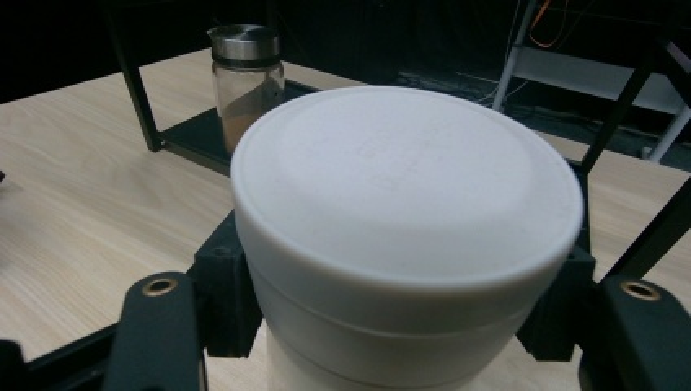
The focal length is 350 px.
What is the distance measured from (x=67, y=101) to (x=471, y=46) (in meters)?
2.317

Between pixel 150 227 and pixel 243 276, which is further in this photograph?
pixel 150 227

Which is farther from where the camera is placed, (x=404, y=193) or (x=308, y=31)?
(x=308, y=31)

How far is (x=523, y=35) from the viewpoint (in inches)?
69.80

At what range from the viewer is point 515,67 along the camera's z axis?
1917 mm

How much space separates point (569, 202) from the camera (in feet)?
0.203

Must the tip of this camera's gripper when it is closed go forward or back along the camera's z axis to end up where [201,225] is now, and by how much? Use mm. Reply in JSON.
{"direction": "forward", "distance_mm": 161}

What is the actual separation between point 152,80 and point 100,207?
0.276 metres

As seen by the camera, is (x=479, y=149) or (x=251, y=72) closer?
(x=479, y=149)

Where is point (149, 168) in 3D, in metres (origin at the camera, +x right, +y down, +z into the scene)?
(-0.181, -0.026, 0.327)

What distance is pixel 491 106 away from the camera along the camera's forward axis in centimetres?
223.1

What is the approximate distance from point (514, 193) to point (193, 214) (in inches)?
10.56

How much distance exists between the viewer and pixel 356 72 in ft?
6.385

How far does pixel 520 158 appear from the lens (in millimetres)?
70

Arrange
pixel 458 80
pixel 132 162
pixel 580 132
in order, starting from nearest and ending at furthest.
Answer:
pixel 132 162 < pixel 580 132 < pixel 458 80

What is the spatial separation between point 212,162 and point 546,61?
204.6cm

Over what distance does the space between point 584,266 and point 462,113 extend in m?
0.041

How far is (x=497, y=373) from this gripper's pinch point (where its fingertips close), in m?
0.162

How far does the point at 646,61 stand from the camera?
285 millimetres

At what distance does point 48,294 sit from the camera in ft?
0.737

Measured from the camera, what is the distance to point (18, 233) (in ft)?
0.861

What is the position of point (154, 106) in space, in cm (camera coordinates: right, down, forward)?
(-23.2, -11.0, 42.8)

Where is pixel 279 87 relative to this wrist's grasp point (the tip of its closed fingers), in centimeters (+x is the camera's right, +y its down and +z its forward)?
(-6.3, -10.0, 18.3)

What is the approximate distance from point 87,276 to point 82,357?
0.708 feet

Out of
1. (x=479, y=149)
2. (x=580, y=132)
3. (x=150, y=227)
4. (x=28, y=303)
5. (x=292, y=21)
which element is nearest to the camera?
(x=479, y=149)

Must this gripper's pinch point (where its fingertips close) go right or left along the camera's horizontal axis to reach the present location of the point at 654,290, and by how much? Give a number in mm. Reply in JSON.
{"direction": "right", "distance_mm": 48}

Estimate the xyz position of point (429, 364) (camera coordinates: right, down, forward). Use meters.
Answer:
(0.014, 0.028, 0.059)
